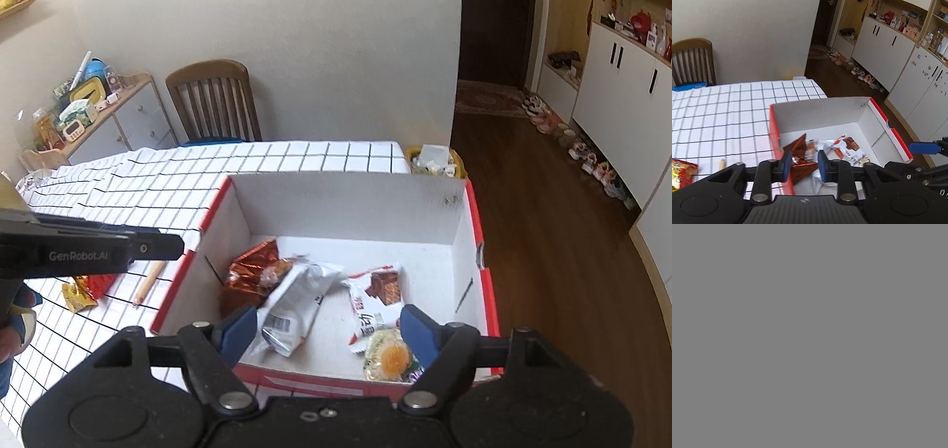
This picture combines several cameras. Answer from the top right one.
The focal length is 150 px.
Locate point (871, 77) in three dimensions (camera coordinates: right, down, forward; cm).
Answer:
(96.4, -53.9, 216.4)

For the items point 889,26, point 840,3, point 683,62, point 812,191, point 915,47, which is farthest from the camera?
point 840,3

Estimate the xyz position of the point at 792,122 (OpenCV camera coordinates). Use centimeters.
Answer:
(-4.1, 2.5, 36.4)

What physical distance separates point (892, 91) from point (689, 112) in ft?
6.734

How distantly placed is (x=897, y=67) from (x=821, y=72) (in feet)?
3.580

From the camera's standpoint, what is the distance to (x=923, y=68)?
4.206 ft

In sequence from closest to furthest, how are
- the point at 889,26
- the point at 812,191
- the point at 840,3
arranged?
the point at 812,191 < the point at 889,26 < the point at 840,3

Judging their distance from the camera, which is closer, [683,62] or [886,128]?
[886,128]

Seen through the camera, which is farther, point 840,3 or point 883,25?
point 840,3

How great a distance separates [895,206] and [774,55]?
124.0 centimetres

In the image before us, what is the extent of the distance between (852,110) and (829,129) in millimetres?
83

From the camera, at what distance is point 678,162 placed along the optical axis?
0.690 feet

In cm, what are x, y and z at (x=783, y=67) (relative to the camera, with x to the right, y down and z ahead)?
(-22.7, -38.5, 125.4)

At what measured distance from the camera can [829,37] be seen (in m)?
2.758

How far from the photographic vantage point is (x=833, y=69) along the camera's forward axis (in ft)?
7.603

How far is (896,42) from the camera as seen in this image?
1.537 m

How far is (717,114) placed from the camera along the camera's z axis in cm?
37.8

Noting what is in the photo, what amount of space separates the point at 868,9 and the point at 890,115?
5.377 feet

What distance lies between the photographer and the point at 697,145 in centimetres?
29.7

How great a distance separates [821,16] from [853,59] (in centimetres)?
104.6

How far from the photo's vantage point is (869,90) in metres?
2.096

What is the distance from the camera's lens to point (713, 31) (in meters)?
0.775
